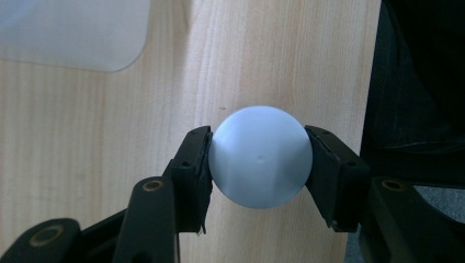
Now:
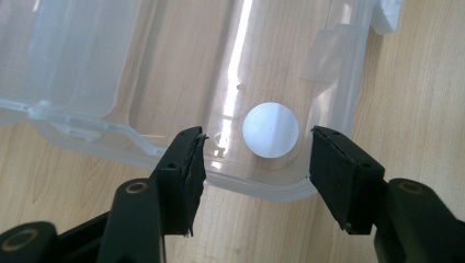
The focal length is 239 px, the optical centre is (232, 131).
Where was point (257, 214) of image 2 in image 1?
[99, 128]
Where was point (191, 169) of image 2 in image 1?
on the gripper
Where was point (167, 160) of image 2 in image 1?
on the gripper
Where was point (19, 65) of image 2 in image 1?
out of view
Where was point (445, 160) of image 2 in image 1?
[324, 34]
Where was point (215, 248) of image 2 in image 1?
[54, 176]
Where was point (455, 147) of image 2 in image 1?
[335, 16]
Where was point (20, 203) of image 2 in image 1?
out of view
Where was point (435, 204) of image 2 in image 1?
on the gripper
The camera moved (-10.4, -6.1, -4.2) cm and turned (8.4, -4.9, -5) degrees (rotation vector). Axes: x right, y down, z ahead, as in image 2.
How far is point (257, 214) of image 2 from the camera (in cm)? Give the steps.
Match in image 1: (99, 128)
Lens distortion: small
With the camera's turn undone = (99, 128) rotated by (-8.4, 4.9, 5) degrees = (123, 152)
Disparity in x = 123 - 257 = -134 px
Pixels from centre = 123 - 232 = -109 px
Depth = (focal length * move right - pixels from centre * move ahead) / disparity = (239 * (-10.4) - (-109) * (-4.2)) / (-134) = (-2485.6 - 457.8) / (-134) = -2943.4 / (-134) = 22.0 cm
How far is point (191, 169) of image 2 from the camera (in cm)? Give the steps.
Match in image 1: it moves with the camera, so can't triangulate
Estimated depth: about 8.0 cm
